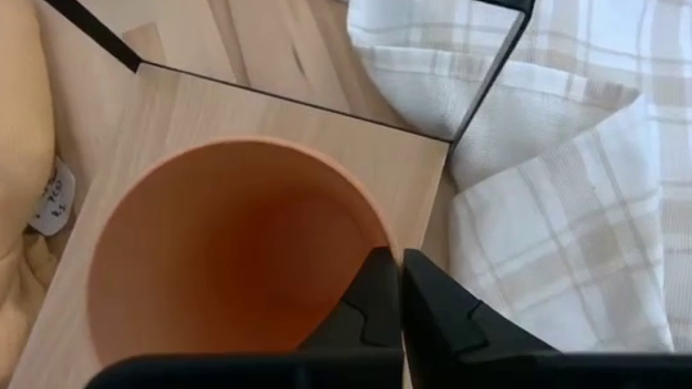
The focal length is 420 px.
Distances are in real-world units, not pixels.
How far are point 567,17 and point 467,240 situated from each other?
0.141 meters

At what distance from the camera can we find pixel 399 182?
0.768 ft

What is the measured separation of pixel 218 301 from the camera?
146 millimetres

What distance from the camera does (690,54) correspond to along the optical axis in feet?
0.776

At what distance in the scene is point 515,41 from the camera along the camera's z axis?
0.389 ft

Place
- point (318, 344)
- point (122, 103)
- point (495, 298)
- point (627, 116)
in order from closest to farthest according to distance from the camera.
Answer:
1. point (318, 344)
2. point (627, 116)
3. point (495, 298)
4. point (122, 103)

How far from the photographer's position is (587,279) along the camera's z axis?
230 mm

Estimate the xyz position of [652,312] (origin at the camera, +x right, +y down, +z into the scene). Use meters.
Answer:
(0.167, 0.064, 0.216)

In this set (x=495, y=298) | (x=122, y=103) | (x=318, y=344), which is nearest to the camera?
(x=318, y=344)

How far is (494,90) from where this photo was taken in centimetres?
23.1

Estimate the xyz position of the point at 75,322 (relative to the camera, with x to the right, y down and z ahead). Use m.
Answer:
(-0.152, 0.073, 0.240)

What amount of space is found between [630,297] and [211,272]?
0.219 m

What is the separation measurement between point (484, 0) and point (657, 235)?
0.605ft

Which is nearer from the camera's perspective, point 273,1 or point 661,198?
point 661,198

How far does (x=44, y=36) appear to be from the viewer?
32.3cm

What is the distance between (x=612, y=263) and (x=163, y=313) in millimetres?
224

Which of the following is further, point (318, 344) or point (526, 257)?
point (526, 257)

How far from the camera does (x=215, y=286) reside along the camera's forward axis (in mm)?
146

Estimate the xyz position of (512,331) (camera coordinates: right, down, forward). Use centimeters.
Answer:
(2.6, 2.2, 6.4)

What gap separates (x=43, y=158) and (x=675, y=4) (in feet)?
1.331

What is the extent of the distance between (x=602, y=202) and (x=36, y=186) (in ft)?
1.092

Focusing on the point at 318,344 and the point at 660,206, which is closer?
the point at 318,344

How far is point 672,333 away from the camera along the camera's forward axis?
21.5 cm
